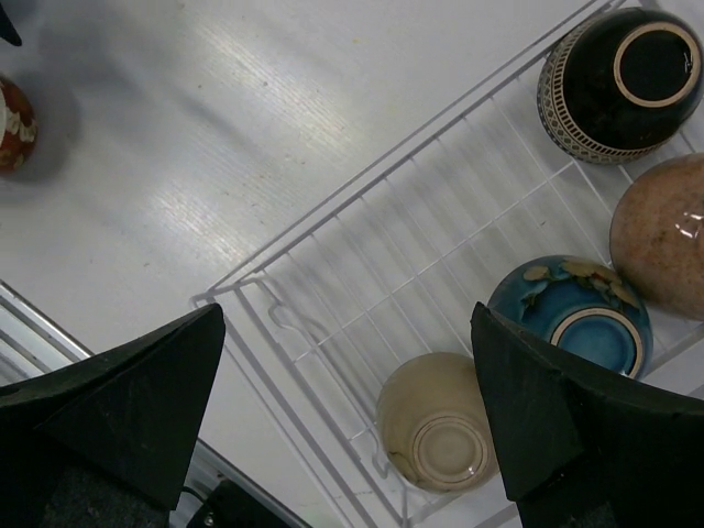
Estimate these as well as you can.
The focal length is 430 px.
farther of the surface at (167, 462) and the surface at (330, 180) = The surface at (330, 180).
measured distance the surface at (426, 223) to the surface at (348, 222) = 73 mm.
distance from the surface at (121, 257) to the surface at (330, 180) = 223 mm.
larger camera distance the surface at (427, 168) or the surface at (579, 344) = The surface at (427, 168).
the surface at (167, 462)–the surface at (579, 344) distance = 264 mm.
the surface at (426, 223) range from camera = 401 mm.
